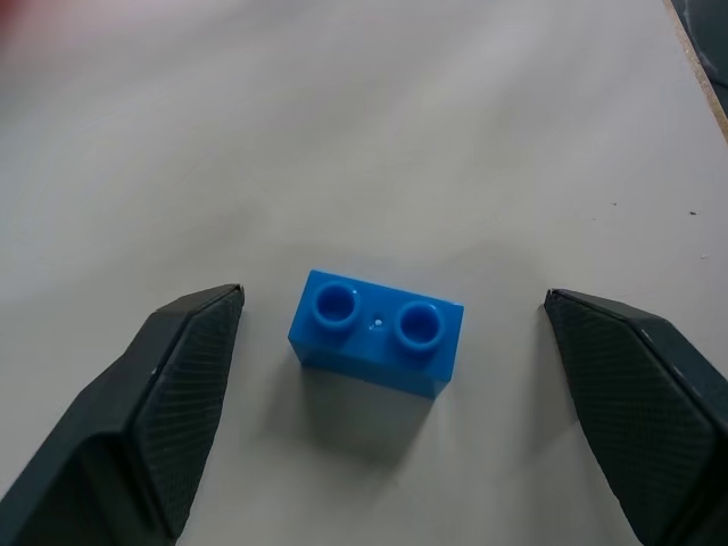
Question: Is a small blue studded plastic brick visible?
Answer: yep

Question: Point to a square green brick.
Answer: There isn't a square green brick in this view.

